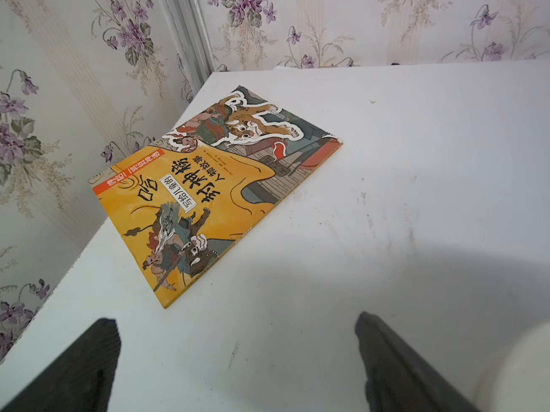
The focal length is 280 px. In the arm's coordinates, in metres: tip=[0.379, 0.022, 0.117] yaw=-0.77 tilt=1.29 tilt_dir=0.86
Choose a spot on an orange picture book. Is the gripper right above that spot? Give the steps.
Orange picture book: pixel (191, 190)
Where the gripper would land: (278, 398)
Error right in the picture ≈ -0.072 m
Error up in the picture ≈ 0.166 m
Picture right, in the arm's axes = (cos(yaw), sin(yaw)) = (cos(-0.77), sin(-0.77)) = (0.718, -0.696)
Picture up, in the arm's axes = (-sin(yaw), cos(yaw)) = (0.696, 0.718)
Move = error right × picture right + error up × picture up = -0.072 × (0.718, -0.696) + 0.166 × (0.696, 0.718) = (0.064, 0.169) m
New position = tip + move = (0.379, 0.022) + (0.064, 0.169) = (0.443, 0.191) m
Distance to move = √(0.064² + 0.169²) = 0.181 m
Lined up (within 0.02 m)? 0.181 ≥ 0.02, so no
